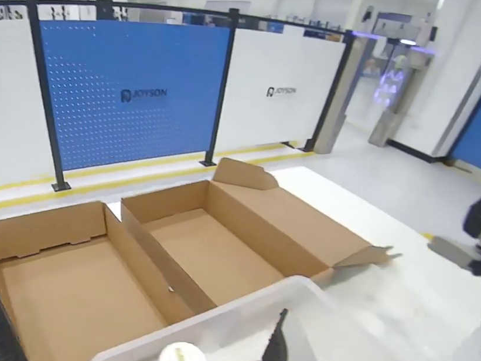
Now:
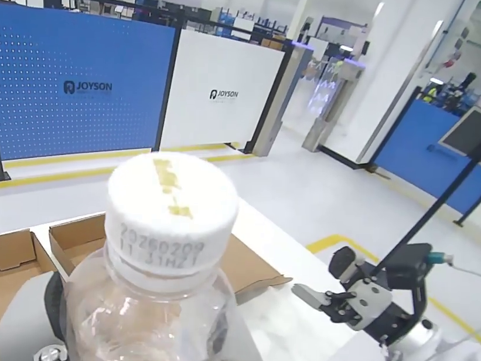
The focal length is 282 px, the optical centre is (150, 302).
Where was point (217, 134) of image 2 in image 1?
[274, 134]
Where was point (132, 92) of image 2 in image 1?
[187, 96]
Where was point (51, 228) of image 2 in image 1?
[123, 199]
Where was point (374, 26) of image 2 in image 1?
[440, 12]
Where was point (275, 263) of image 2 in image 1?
[373, 241]
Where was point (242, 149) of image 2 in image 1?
[301, 148]
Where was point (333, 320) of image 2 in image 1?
out of view
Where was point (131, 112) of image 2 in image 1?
[185, 117]
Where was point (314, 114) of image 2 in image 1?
[381, 107]
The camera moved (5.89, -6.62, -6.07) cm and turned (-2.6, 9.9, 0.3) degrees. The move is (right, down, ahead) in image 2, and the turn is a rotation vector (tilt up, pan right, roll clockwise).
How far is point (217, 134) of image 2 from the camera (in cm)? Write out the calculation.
Same point in image 1: (274, 134)
Lens distortion: too large to triangulate
Depth ≈ 330.1 cm
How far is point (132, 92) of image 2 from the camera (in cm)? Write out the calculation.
Same point in image 1: (187, 96)
Lens distortion: too large to triangulate
Depth ≈ 232.2 cm
